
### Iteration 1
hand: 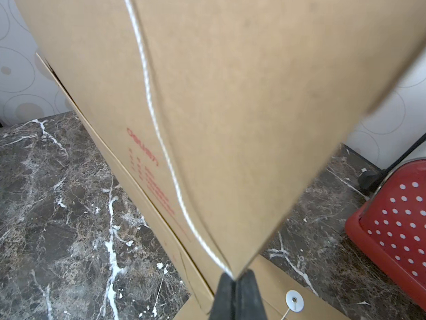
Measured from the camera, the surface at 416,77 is forty-one centimetres away.
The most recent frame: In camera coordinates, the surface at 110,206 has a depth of forty-three centimetres.
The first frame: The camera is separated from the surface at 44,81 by sixty-five centimetres.

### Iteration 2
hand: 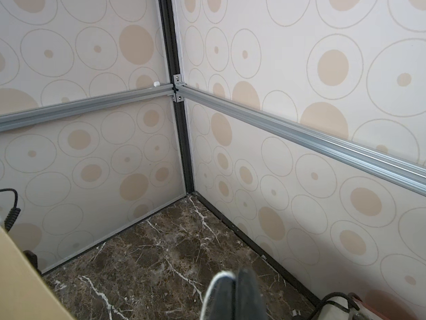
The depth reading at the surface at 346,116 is thirty-nine centimetres.
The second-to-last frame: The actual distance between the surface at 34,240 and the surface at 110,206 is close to eleven centimetres.
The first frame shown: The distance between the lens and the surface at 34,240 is thirty-nine centimetres.
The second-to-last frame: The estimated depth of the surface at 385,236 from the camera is thirty-one centimetres.
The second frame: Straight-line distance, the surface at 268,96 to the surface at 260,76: five centimetres.
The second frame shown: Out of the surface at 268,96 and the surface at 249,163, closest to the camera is the surface at 268,96.
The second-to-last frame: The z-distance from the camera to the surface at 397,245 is thirty centimetres.
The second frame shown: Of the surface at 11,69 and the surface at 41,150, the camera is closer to the surface at 11,69.
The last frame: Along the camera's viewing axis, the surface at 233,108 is sixty centimetres out.
